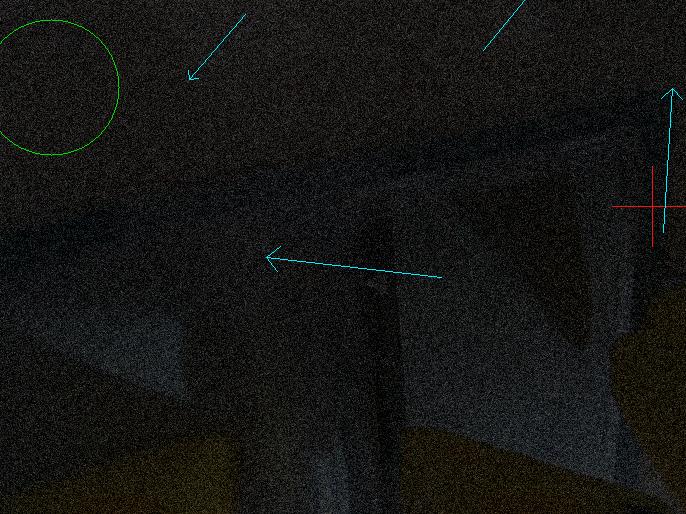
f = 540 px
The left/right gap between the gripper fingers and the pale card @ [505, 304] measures 3.6 centimetres to the right.
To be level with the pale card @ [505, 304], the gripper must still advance 1.7 centimetres.
